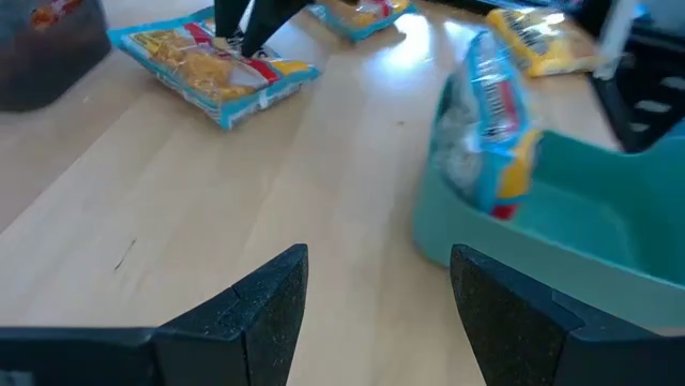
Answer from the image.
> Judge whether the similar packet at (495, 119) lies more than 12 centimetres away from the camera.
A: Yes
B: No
A
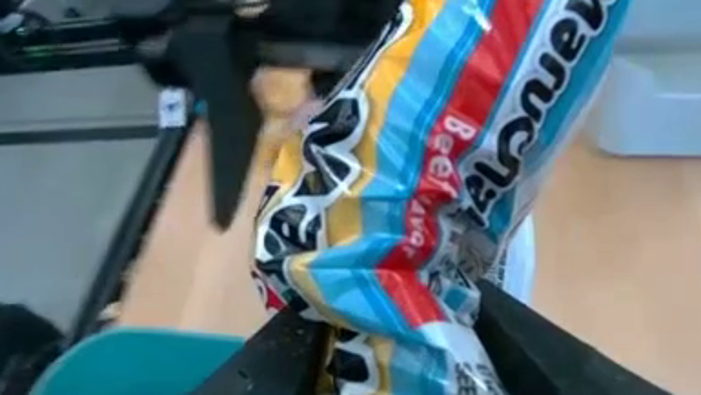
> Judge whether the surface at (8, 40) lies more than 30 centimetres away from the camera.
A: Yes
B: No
A
